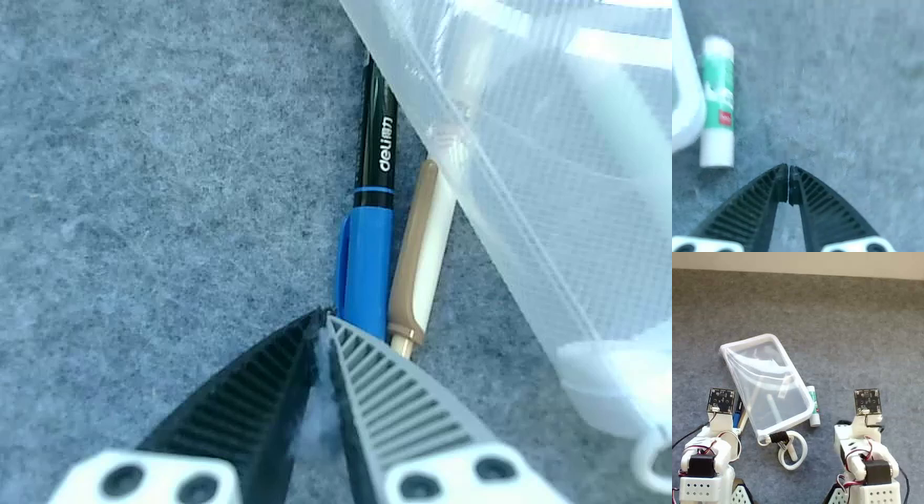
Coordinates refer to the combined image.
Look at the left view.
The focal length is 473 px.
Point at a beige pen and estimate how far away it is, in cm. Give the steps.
Position in the image: (420, 264)
Endpoints: (400, 254), (441, 263)
Apparent span = √((441 − 400)² + (263 − 254)²) = 42 px
True span ≈ 1.2 cm
Depth = focal length × true span / apparent span = 473 × 1.2 / 42 = 13.5 cm
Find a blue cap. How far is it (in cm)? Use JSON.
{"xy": [367, 251], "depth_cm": 12.9}
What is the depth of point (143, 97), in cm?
14.7
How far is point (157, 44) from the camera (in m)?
0.148
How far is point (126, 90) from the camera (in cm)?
14.8
